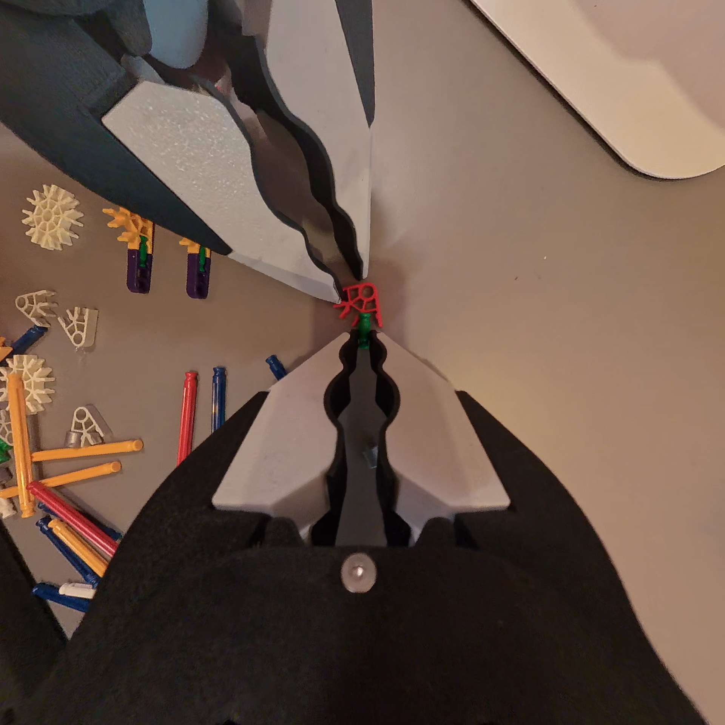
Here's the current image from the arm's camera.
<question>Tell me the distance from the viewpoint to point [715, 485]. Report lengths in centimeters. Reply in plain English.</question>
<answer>It's 13.5 centimeters away.</answer>
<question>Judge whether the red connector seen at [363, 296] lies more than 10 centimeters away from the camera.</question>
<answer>Yes</answer>
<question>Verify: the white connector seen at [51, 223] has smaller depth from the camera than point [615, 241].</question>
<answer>No</answer>
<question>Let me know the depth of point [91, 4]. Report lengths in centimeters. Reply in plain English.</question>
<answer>Looks like 5.5 centimeters.</answer>
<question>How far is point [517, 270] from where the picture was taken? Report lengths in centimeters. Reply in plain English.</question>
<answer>I'd estimate 14.8 centimeters.</answer>
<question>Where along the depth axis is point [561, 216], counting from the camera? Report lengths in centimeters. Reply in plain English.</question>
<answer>Around 14.5 centimeters.</answer>
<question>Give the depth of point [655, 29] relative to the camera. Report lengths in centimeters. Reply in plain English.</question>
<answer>It's 13.4 centimeters away.</answer>
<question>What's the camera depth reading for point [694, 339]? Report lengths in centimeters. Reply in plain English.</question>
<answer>I'd estimate 13.6 centimeters.</answer>
